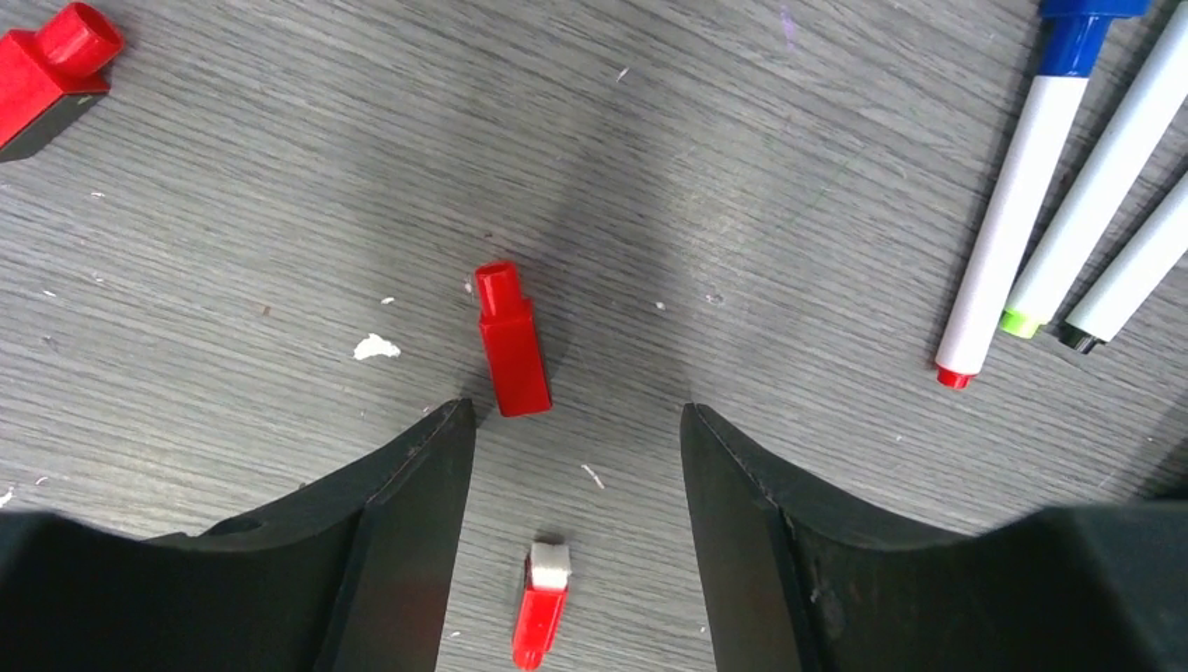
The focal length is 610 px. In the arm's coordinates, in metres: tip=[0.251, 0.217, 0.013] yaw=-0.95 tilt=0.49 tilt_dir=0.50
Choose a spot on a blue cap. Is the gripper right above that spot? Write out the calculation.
Blue cap: pixel (1071, 45)
Spot straight below the gripper: (573, 409)
Gap right in the picture ≈ 0.097 m
Gap up in the picture ≈ 0.082 m
Picture right, in the arm's axes = (cos(yaw), sin(yaw)) = (cos(-0.95), sin(-0.95)) = (0.582, -0.813)
Picture up, in the arm's axes = (-sin(yaw), cos(yaw)) = (0.813, 0.582)
Move = gap right * picture right + gap up * picture up = 0.097 * (0.582, -0.813) + 0.082 * (0.813, 0.582) = (0.123, -0.031) m
New position = tip + move = (0.251, 0.217) + (0.123, -0.031) = (0.374, 0.186) m
Distance to move = sqrt(0.123^2 + (-0.031)^2) = 0.127 m
Lined up (within 0.02 m)? 0.127 >= 0.02, so no
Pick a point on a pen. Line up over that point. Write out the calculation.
Pen: pixel (1156, 94)
Spot straight below the gripper: (573, 409)
Gap right in the picture ≈ 0.119 m
Gap up in the picture ≈ 0.074 m
Picture right, in the arm's axes = (cos(yaw), sin(yaw)) = (cos(-0.95), sin(-0.95)) = (0.582, -0.813)
Picture up, in the arm's axes = (-sin(yaw), cos(yaw)) = (0.813, 0.582)
Move = gap right * picture right + gap up * picture up = 0.119 * (0.582, -0.813) + 0.074 * (0.813, 0.582) = (0.129, -0.054) m
New position = tip + move = (0.251, 0.217) + (0.129, -0.054) = (0.380, 0.163) m
Distance to move = sqrt(0.129^2 + (-0.054)^2) = 0.140 m
Lined up to begin with (within 0.02 m)? 0.140 >= 0.02, so no
